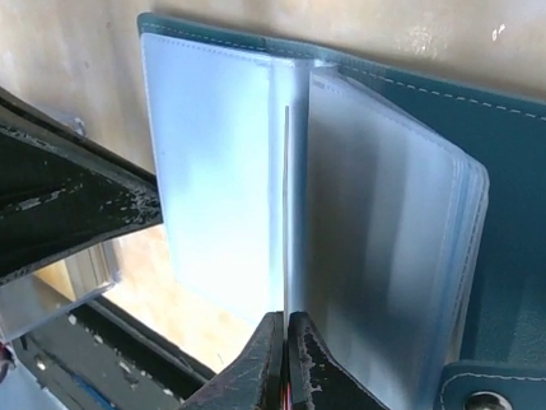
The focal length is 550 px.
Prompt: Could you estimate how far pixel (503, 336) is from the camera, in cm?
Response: Approximately 12.7 cm

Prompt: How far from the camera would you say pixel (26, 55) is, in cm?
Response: Approximately 27.9 cm

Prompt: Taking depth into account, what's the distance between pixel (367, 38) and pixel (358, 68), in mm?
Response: Approximately 7 mm

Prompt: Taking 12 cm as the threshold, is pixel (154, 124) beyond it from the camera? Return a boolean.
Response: True

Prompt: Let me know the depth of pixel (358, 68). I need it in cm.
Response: Approximately 13.9 cm

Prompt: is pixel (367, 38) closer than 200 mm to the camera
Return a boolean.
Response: True

